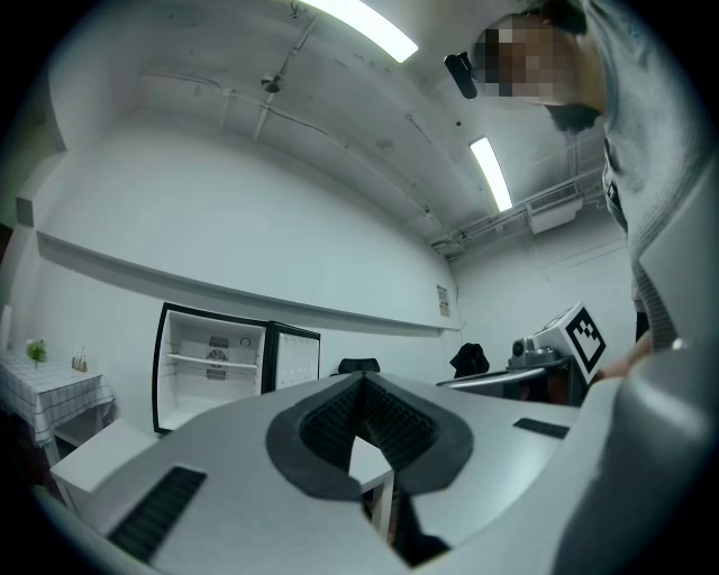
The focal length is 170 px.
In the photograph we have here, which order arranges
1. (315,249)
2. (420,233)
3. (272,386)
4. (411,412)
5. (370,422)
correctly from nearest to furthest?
(411,412)
(370,422)
(272,386)
(315,249)
(420,233)

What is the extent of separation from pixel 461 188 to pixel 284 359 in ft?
9.35

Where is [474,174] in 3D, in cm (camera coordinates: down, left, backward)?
(-154.8, -155.6, -179.2)

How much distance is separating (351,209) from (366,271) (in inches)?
30.46

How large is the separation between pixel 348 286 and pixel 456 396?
4.930 feet

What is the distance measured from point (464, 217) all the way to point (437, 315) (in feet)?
5.77

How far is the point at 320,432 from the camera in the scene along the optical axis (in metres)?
0.06

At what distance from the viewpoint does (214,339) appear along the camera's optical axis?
605mm

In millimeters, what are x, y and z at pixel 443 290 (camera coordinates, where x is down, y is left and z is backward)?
(37, -1495, -2872)

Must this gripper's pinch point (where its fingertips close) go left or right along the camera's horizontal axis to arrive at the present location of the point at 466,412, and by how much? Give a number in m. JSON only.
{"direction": "right", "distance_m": 0.033}

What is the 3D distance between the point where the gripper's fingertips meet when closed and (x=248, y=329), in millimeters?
694

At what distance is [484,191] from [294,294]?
2892mm

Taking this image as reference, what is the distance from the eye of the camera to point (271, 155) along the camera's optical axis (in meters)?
1.35

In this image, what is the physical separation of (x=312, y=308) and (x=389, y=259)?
116.9 centimetres

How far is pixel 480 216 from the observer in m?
2.47

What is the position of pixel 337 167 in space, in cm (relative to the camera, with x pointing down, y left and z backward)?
(-141.2, 26.2, -173.5)

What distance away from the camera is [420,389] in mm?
84

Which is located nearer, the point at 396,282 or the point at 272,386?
the point at 272,386

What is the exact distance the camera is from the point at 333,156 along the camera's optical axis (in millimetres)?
1604

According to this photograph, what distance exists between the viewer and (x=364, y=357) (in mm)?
1557

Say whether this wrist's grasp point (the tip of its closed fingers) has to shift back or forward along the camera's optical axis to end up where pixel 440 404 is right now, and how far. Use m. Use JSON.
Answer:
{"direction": "back", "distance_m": 0.049}

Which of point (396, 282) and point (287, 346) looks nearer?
point (287, 346)

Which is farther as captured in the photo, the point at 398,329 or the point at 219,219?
the point at 398,329

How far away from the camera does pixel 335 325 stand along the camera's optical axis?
4.769 ft

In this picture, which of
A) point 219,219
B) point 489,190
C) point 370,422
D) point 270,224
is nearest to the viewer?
point 370,422

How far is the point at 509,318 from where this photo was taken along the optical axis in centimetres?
232.4

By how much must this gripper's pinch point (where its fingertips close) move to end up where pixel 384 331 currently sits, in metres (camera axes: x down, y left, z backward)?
(0.425, -0.263, -1.702)
